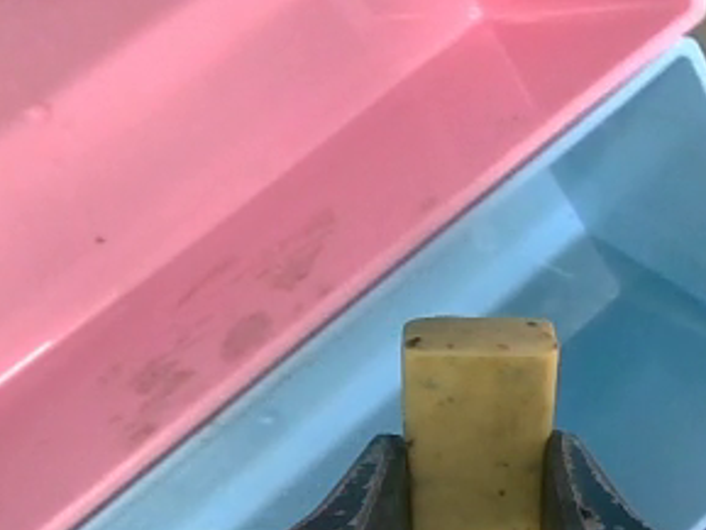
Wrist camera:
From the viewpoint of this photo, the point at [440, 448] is 13.6 centimeters away.
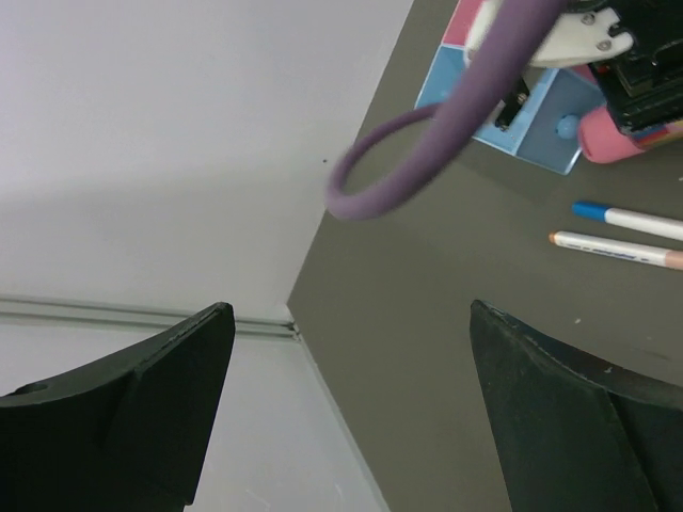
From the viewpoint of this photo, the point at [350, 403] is 59.8 centimeters away.
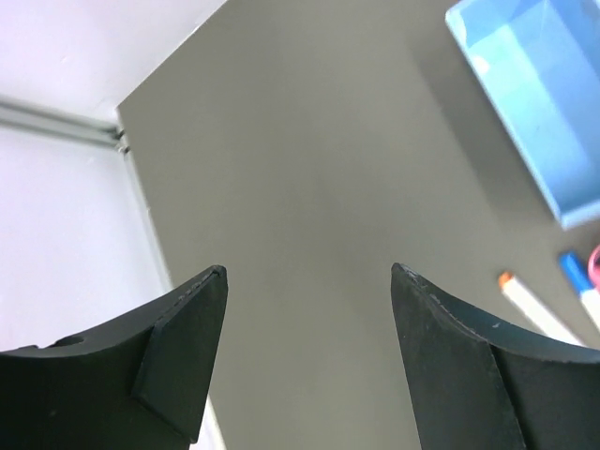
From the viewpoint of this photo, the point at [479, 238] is 31.3 centimeters away.
